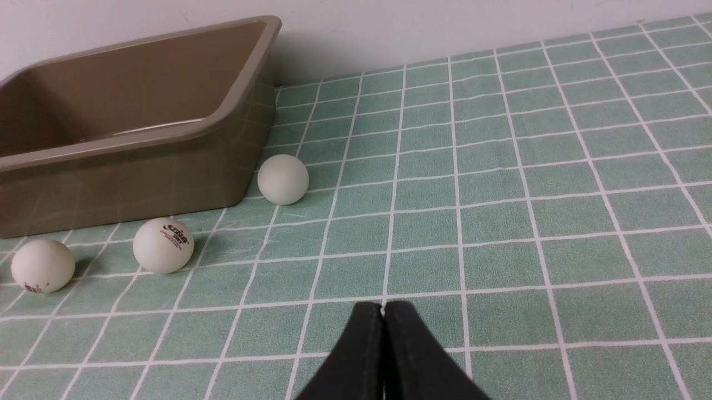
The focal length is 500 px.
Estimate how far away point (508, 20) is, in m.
0.523
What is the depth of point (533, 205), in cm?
33.7
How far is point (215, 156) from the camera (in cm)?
37.2
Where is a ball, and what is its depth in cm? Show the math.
Position in the image: (164, 245)
Edge pixels: (163, 217), (163, 273)
Span in pixels = 273 − 217 = 56 px
Real span ≈ 3.9 cm
Distance from the camera = focal length × real span ÷ span in pixels = 500 × 3.9 ÷ 56 = 34.8 cm
